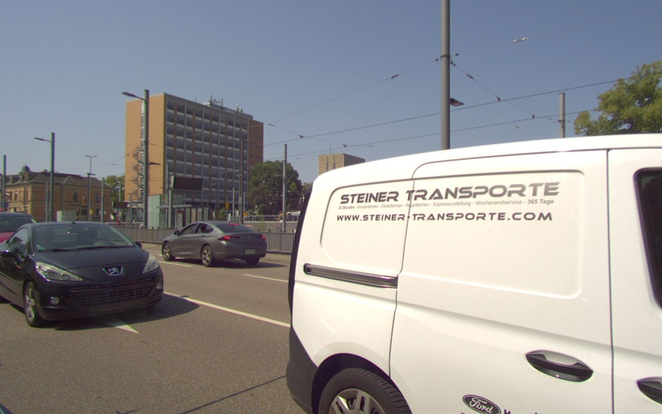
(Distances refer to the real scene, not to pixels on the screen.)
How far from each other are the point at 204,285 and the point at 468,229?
8861mm

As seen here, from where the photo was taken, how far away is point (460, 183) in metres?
1.90

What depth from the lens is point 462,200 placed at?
6.26ft

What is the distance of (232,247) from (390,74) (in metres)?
11.3

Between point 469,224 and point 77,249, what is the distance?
6542 mm

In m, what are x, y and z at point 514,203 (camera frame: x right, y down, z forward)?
(0.79, -0.01, 1.82)

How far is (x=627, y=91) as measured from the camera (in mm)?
1528

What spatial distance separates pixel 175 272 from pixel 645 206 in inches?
500

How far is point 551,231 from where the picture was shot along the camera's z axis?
5.14 feet

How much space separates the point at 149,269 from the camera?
671 cm

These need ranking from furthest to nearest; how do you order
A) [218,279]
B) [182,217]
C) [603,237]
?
[182,217]
[218,279]
[603,237]

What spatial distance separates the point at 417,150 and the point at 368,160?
1.26 ft

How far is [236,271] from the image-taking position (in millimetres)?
13339

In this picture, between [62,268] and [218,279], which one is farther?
[218,279]

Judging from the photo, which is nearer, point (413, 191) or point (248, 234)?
point (413, 191)

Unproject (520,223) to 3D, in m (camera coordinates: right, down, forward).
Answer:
(0.74, 0.06, 1.66)

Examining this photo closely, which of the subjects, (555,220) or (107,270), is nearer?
(555,220)

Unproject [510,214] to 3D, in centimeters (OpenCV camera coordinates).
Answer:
(73, 3, 173)

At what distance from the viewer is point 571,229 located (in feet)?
5.05

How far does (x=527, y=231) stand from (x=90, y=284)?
5.90m

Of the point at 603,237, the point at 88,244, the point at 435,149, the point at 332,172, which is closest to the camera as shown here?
the point at 603,237

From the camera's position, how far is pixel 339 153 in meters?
2.64

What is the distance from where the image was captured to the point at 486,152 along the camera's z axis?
1.94 meters
